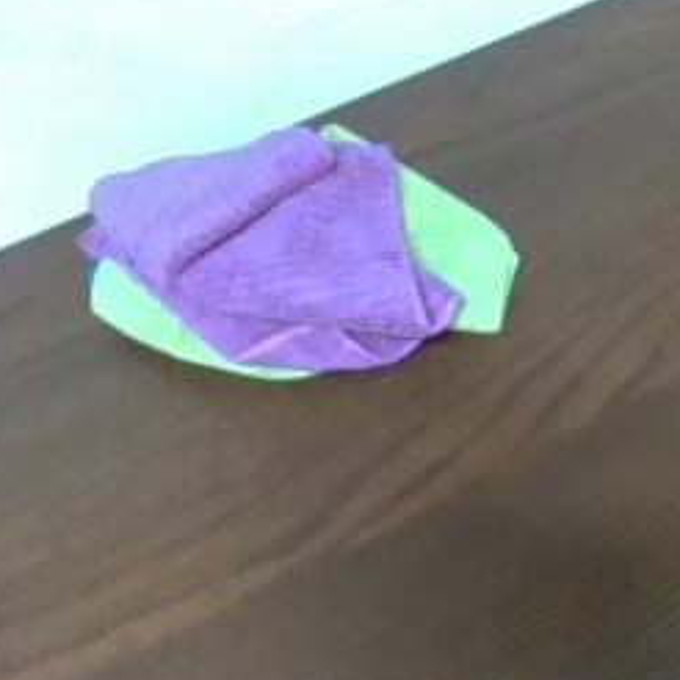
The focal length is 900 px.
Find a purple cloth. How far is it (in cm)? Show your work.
Position in the image: (258, 236)
Edge pixels: (240, 149), (294, 367)
Size in pixels = √((294 − 240)² + (367 − 149)²) = 225 px
Actual size ≈ 12.1 cm
Depth = focal length × actual size ÷ size in pixels = 900 × 12.1 ÷ 225 = 48.4 cm
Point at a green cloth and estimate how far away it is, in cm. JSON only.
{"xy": [460, 244], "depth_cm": 48.5}
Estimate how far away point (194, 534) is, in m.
0.427
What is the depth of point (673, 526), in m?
0.393
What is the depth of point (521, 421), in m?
0.442
